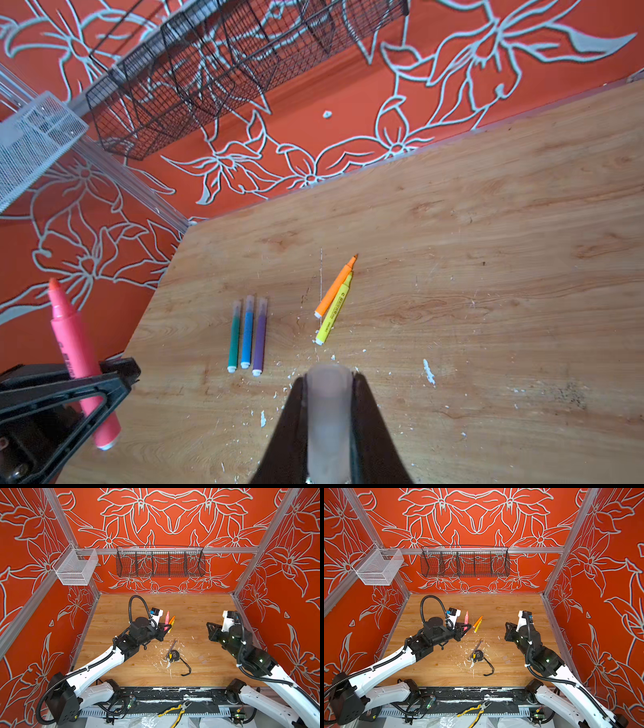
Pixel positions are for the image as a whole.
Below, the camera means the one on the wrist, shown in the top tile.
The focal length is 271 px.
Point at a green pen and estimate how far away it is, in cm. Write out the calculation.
Pixel: (234, 339)
Endpoints: (232, 372), (238, 301)
Apparent size = √((238 − 232)² + (372 − 301)²) = 71 px
Actual size ≈ 13.3 cm
Depth = focal length × actual size / apparent size = 271 × 13.3 / 71 = 50.8 cm
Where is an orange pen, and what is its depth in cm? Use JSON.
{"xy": [333, 292], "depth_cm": 46.5}
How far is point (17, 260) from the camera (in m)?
0.576
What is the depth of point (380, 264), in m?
0.466
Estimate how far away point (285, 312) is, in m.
0.505
